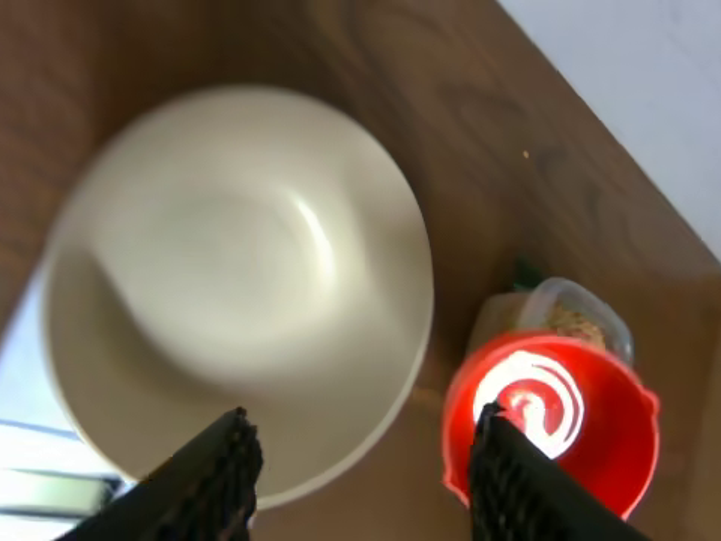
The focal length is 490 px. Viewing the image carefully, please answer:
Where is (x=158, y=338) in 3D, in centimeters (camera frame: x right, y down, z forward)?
(-9.7, 3.3, 23.4)

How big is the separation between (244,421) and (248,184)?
0.174 m

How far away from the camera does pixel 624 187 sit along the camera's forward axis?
0.565 metres

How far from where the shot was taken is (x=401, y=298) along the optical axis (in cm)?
25.9

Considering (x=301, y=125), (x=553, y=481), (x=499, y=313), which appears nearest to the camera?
(x=553, y=481)

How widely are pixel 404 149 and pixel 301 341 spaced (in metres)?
0.172

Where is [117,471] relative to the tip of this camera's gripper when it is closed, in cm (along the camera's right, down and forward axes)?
(-8.4, 3.5, 7.2)

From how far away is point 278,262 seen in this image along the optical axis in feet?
0.875

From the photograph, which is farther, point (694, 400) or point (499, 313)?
point (694, 400)

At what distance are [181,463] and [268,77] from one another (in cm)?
27.0

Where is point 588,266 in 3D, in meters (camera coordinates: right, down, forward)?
(0.248, -0.004, 0.526)

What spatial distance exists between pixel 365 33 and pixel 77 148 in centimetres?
20.1

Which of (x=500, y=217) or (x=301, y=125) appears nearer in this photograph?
(x=301, y=125)

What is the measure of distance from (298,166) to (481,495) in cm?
18.1

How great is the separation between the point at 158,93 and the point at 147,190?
74 millimetres

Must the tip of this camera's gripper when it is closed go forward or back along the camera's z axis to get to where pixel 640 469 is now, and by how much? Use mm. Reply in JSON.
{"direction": "forward", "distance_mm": 55}

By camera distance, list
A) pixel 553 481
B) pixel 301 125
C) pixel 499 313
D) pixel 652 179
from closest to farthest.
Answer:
pixel 553 481 → pixel 301 125 → pixel 499 313 → pixel 652 179

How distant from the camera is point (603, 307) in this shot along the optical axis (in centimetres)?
41.1

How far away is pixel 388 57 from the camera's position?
350mm

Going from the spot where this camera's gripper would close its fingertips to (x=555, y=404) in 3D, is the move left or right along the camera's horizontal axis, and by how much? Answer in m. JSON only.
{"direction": "right", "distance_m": 0.064}

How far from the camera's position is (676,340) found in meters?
0.678

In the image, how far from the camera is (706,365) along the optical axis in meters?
0.754

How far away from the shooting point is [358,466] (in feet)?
1.169

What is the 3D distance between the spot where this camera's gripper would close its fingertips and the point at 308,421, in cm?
15.3

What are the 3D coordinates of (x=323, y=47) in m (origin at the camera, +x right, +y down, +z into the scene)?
(-0.024, -0.146, 0.319)

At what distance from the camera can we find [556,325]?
1.311 feet

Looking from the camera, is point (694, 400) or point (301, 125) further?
point (694, 400)
